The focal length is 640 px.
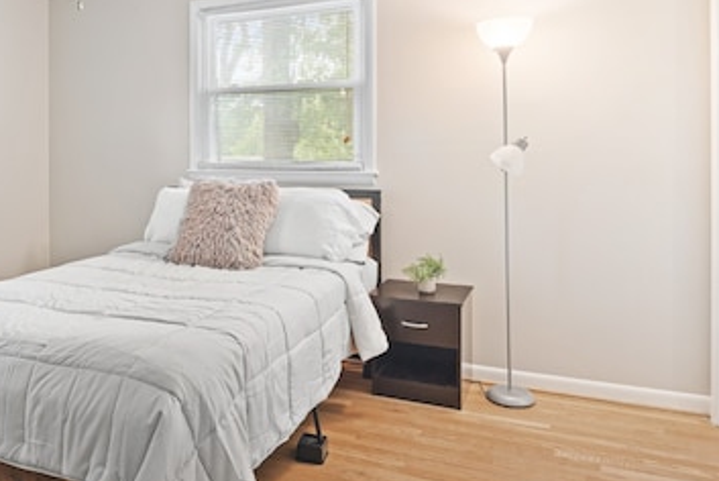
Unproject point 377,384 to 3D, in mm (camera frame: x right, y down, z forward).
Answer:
(81, 757, 3446)

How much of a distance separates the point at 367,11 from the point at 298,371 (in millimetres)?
2307

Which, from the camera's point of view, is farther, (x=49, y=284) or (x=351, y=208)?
(x=351, y=208)

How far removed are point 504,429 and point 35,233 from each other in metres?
3.53

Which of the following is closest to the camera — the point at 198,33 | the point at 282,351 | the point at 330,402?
the point at 282,351

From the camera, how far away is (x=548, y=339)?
3.61m

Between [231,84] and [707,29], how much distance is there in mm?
2610

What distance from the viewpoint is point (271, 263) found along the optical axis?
10.5 ft

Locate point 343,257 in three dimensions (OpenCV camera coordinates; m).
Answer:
(-0.10, 0.09, 3.35)

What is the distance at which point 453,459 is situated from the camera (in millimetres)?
2756

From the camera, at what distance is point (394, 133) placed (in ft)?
12.4

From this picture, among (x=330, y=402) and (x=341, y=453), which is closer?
(x=341, y=453)

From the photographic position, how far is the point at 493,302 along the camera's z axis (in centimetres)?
368

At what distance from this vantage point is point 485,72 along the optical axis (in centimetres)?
360

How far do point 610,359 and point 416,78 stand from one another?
71.3 inches

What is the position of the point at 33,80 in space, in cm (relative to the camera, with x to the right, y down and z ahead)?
(-242, -119, 443)

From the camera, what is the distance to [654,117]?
337cm

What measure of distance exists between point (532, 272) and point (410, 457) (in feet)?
4.37

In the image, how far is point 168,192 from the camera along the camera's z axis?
147 inches

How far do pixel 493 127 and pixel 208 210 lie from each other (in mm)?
1608

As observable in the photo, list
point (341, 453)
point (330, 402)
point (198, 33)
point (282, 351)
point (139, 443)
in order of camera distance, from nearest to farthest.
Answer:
point (139, 443) < point (282, 351) < point (341, 453) < point (330, 402) < point (198, 33)

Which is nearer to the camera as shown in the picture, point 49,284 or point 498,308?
point 49,284

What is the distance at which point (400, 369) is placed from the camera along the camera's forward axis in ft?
11.9
